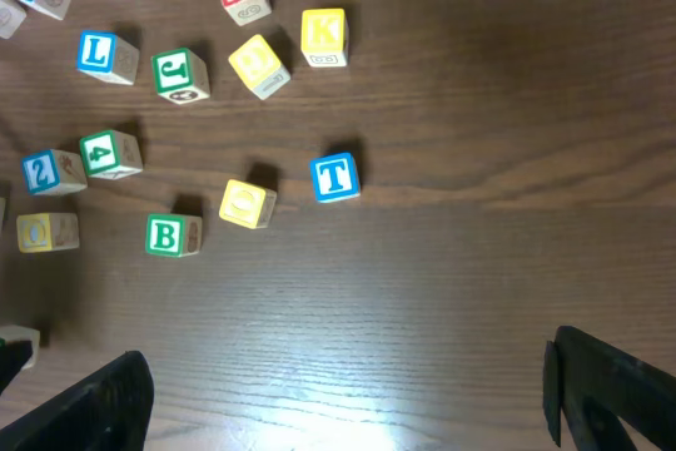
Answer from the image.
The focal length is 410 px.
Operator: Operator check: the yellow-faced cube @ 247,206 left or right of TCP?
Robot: left
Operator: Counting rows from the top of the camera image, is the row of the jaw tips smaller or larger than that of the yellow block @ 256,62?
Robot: larger
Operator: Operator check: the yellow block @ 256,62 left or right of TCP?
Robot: left
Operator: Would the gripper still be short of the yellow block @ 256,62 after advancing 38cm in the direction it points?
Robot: nope
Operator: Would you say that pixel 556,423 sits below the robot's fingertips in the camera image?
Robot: yep
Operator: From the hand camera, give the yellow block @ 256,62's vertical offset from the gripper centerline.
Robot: up 5.6cm
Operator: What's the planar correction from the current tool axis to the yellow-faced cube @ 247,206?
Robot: left 6.7cm, then down 4.1cm
